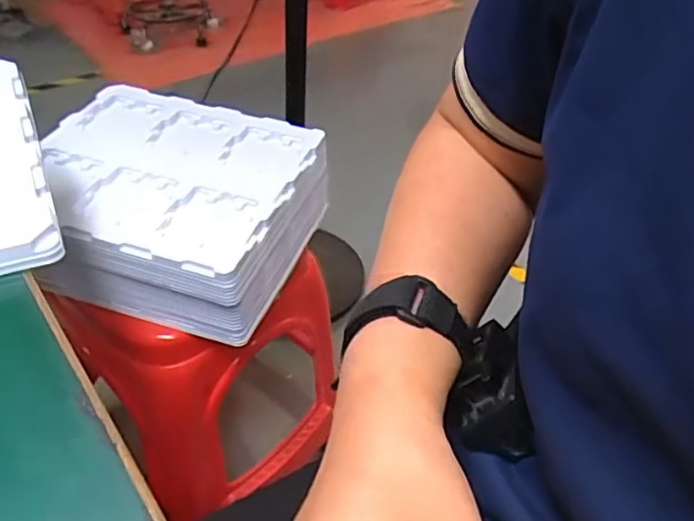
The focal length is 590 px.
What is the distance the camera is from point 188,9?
2.301 m

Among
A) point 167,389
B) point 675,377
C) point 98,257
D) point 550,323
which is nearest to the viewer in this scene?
point 675,377

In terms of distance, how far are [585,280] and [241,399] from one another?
3.307 feet

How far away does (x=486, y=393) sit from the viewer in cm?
27.8

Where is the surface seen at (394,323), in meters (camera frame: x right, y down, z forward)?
(0.022, 0.029, 0.267)

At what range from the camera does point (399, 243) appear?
307 millimetres

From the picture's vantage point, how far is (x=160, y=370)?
0.686m

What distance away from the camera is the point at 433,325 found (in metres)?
0.270

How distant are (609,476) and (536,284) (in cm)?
6.9

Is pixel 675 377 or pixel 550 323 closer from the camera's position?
pixel 675 377

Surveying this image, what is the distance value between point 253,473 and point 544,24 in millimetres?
803

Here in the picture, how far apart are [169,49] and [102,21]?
297 mm

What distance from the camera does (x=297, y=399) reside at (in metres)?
1.166

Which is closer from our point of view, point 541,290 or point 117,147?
point 541,290

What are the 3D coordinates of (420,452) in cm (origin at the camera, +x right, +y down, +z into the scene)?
(2.8, 7.2, 22.1)

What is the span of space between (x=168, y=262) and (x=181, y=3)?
203.5cm

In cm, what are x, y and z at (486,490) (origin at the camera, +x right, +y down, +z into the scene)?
(6.1, 10.0, 25.9)

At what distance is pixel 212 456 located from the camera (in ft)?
2.645

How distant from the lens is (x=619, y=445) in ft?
0.582

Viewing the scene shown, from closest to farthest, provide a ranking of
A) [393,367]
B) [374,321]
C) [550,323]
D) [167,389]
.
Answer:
[550,323]
[393,367]
[374,321]
[167,389]

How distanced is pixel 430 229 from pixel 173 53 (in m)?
2.173

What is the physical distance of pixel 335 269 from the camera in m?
1.346

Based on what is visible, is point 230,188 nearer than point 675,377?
No
